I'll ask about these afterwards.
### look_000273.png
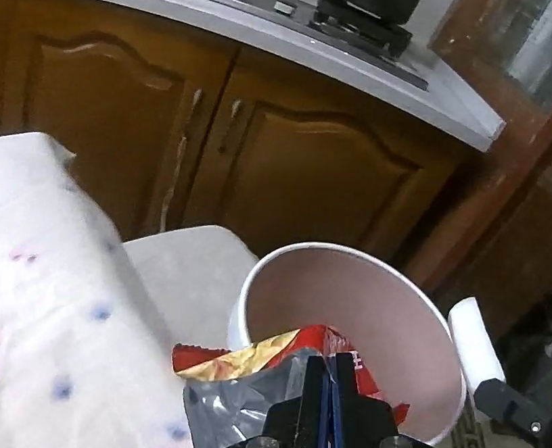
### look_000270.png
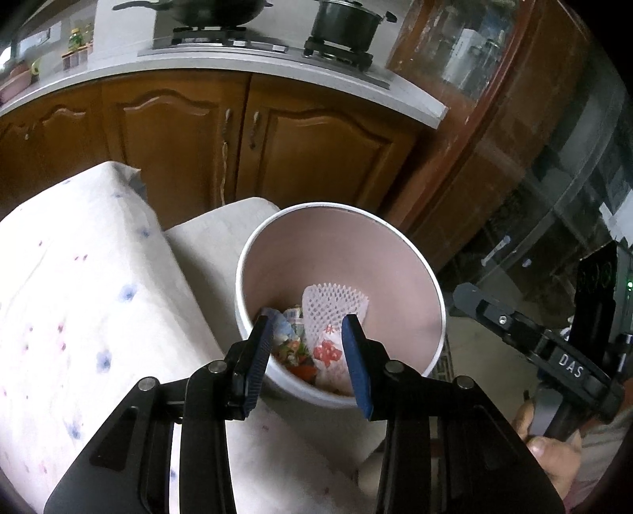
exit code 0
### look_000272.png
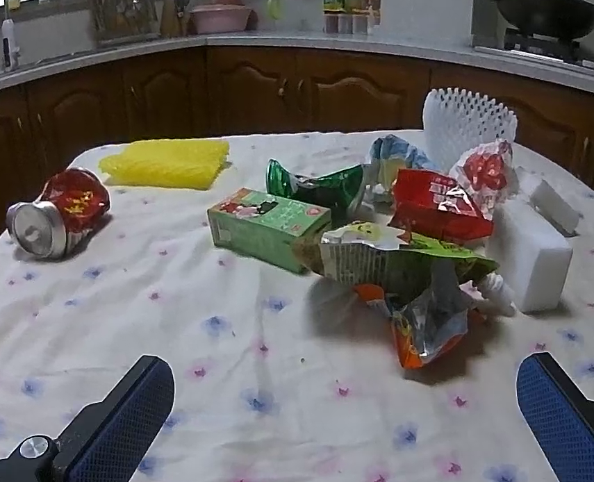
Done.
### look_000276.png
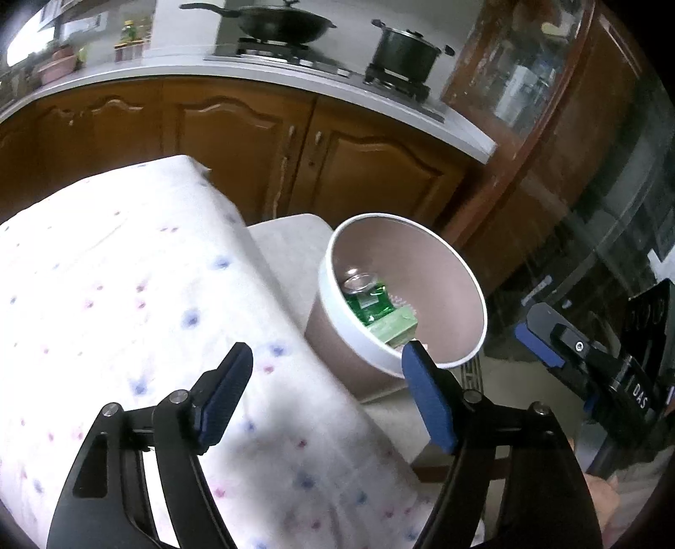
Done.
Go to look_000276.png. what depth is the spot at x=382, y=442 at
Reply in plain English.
Looking through the camera, the spot at x=382, y=442 is about 0.173 meters away.
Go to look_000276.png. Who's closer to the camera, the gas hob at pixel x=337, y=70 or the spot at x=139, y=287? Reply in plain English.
Out of the gas hob at pixel x=337, y=70 and the spot at x=139, y=287, closest to the camera is the spot at x=139, y=287.
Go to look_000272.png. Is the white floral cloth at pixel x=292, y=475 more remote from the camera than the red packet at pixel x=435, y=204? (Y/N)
N
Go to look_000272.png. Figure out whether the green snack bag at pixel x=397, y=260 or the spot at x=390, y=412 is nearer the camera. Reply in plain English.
Of the spot at x=390, y=412 and the green snack bag at pixel x=397, y=260, nearest the camera position is the spot at x=390, y=412.
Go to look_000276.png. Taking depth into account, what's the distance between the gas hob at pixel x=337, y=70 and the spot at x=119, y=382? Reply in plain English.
The spot at x=119, y=382 lies at a distance from the gas hob at pixel x=337, y=70 of about 0.801 meters.
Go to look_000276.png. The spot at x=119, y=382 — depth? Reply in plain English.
The camera is separated from the spot at x=119, y=382 by 0.139 meters.
